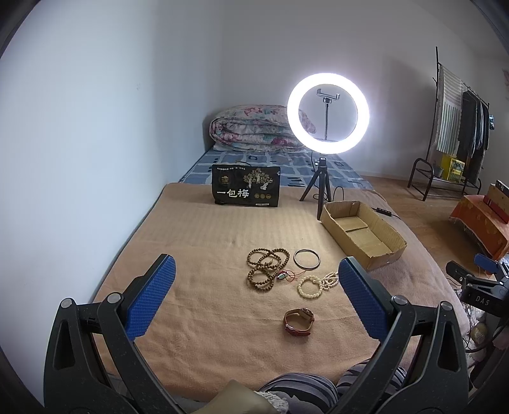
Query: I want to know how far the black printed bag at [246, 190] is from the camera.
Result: 67.5 centimetres
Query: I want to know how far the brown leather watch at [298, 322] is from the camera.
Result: 32.2 centimetres
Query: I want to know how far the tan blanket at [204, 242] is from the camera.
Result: 51.9 centimetres
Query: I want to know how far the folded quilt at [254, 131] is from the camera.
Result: 130.2 centimetres
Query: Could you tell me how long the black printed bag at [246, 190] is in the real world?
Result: 23.7 centimetres
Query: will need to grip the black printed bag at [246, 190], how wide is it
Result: 14.3 centimetres
